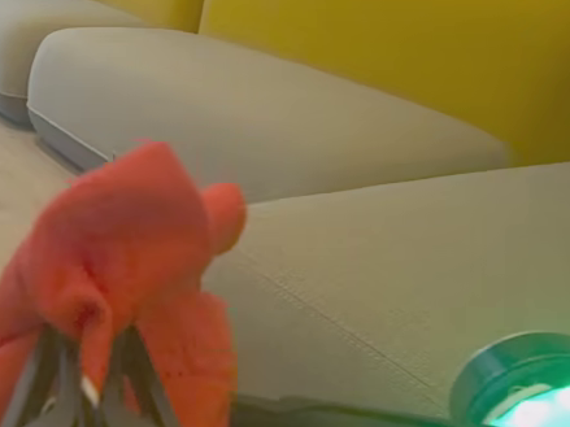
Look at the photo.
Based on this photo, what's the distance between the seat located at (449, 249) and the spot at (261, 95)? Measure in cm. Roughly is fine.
70 cm
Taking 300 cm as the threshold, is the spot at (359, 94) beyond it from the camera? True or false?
false
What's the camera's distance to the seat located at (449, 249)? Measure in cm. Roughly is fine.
72 cm
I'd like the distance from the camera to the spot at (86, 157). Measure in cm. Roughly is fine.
162 cm
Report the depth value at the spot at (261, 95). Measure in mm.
1332 mm
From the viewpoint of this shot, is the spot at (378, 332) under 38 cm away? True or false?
false
